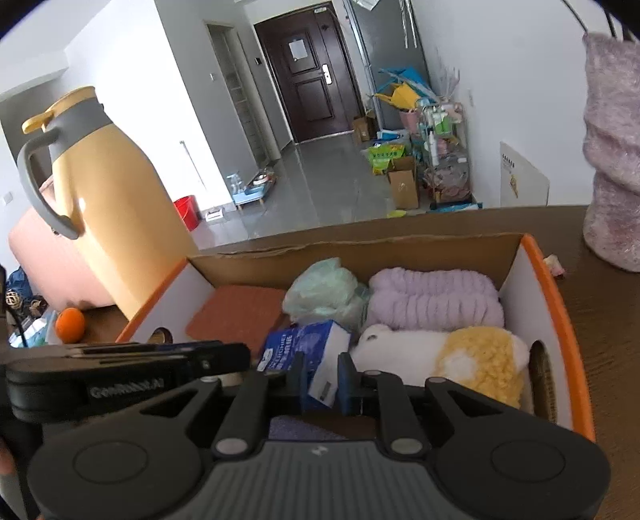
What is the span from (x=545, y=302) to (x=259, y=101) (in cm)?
406.2

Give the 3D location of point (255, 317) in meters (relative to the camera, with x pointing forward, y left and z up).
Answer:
(0.252, 0.057, -0.026)

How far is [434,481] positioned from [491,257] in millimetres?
199

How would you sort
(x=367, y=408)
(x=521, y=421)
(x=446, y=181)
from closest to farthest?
1. (x=521, y=421)
2. (x=367, y=408)
3. (x=446, y=181)

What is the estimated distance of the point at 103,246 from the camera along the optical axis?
0.26 meters

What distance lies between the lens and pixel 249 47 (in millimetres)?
3020

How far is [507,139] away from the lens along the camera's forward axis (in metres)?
0.90

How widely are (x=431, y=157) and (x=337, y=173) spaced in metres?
1.31

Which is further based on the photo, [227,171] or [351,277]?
[227,171]

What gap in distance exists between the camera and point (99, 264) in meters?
0.27

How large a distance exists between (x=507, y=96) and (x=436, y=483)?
1235 millimetres

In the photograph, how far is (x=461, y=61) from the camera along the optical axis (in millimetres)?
1123

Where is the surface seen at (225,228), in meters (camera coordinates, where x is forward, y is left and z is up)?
(2.536, 0.854, 0.525)

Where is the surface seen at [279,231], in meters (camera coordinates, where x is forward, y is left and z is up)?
(2.196, 0.312, 0.422)

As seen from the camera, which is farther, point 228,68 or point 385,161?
point 228,68

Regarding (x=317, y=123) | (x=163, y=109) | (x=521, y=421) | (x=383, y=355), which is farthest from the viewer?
(x=317, y=123)

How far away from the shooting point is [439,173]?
1.66 m

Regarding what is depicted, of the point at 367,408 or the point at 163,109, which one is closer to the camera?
the point at 367,408

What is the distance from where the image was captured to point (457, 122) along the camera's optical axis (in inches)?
54.70

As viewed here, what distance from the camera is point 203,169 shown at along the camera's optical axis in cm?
246.7

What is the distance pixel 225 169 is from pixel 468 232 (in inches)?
107.68

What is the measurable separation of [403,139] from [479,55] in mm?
1407

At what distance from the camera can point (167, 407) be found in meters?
0.08
